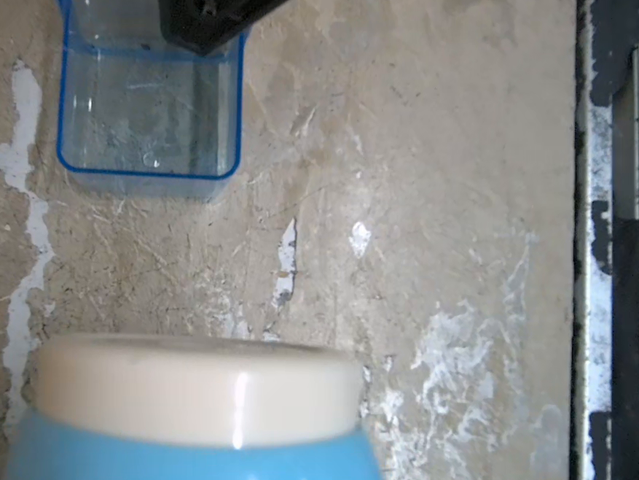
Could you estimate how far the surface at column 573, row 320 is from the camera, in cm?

Approximately 18.7 cm.

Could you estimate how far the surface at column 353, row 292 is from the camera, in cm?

Approximately 16.4 cm.

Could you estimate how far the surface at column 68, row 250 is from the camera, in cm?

Approximately 13.8 cm.

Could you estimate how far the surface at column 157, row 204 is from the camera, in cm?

Approximately 15.0 cm.

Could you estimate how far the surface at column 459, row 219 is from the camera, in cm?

Approximately 18.1 cm.

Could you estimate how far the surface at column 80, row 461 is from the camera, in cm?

Approximately 5.2 cm.

